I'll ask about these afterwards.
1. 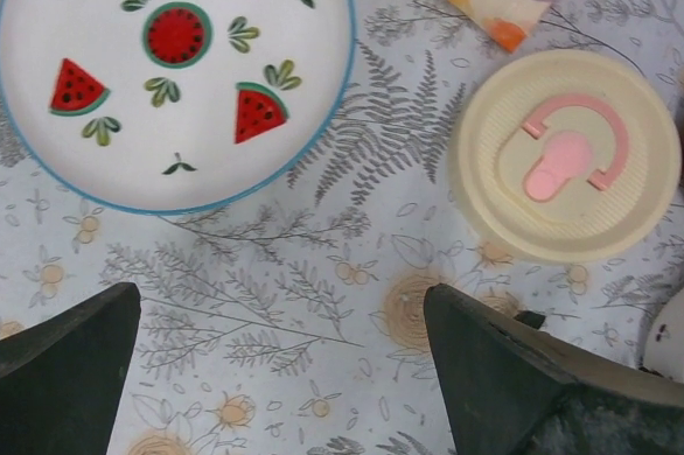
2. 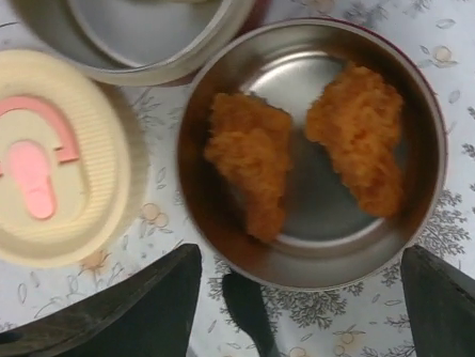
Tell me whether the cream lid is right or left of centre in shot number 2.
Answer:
Left
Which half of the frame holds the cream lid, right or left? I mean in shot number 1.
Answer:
Right
